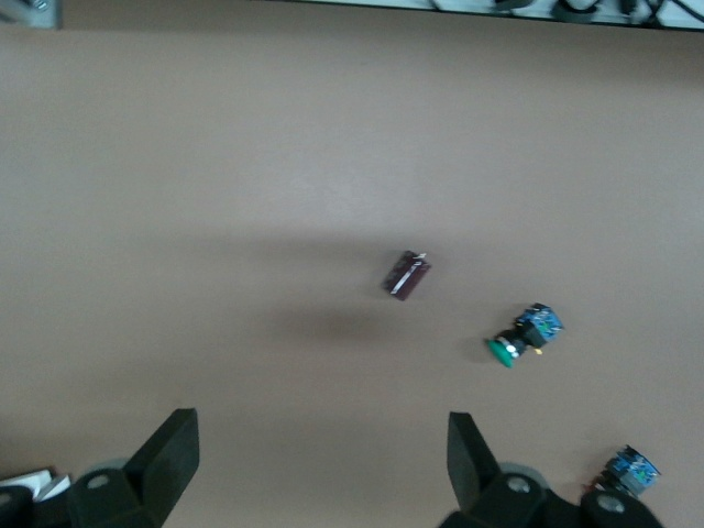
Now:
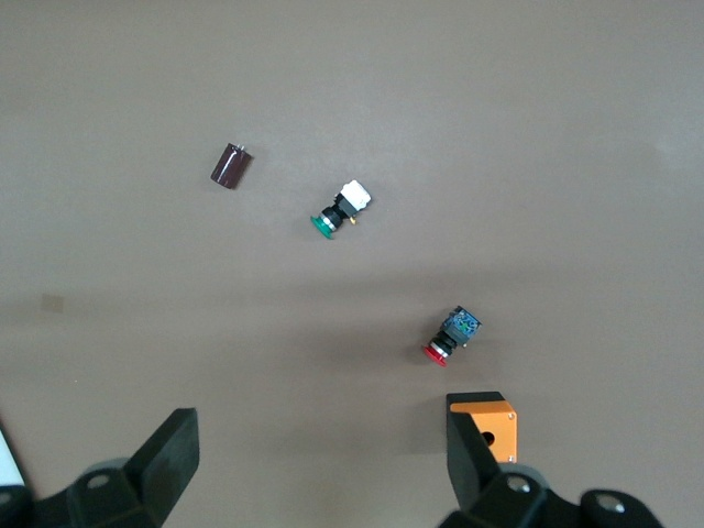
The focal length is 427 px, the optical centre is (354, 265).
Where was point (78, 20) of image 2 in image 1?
[249, 91]
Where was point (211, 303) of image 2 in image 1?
[356, 420]
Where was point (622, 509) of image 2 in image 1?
on the gripper
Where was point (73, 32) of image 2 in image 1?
[241, 104]
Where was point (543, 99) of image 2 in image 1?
out of view
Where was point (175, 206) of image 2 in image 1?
[331, 311]
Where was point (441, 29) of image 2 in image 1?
[656, 150]
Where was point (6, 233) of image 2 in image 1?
[125, 321]
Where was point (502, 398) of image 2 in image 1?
out of view
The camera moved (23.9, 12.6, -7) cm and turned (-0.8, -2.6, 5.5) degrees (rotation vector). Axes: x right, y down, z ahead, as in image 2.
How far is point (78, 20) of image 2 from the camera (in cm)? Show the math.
Same point in image 1: (249, 91)
Lens distortion: small
Corrected for the turn = (249, 91) rotated by (0.8, 2.6, -5.5) degrees = (252, 96)
Parallax in x = 252 - 78 = 174 px
Pixels from centre = 252 - 354 = -102 px
Depth = (focal length · move right - pixels from centre · move ahead) / parallax = (427 · 23.9 - (-102) · (-7)) / 174 = (10205.3 - 714) / 174 = 9491.3 / 174 = 54.5 cm
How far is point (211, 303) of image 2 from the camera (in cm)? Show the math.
Same point in image 1: (356, 420)
Lens distortion: small
Corrected for the turn = (356, 420) rotated by (0.8, 2.6, -5.5) degrees = (390, 412)
Parallax in x = 390 - 211 = 179 px
Pixels from centre = 390 - 354 = 36 px
Depth = (focal length · move right - pixels from centre · move ahead) / parallax = (427 · 23.9 - 36 · (-7)) / 179 = (10205.3 - (-252)) / 179 = 10457.3 / 179 = 58.4 cm
